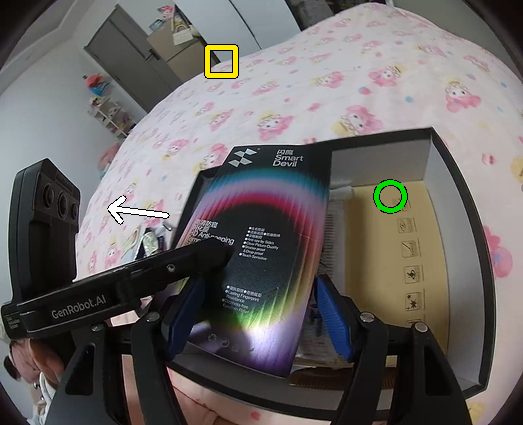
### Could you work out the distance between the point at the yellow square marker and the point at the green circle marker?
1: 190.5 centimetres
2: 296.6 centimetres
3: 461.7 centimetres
1: 190.5 centimetres

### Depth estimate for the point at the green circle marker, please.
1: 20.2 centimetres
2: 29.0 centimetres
1: 20.2 centimetres

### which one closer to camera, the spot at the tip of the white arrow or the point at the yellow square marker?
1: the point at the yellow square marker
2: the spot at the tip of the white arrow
2: the spot at the tip of the white arrow

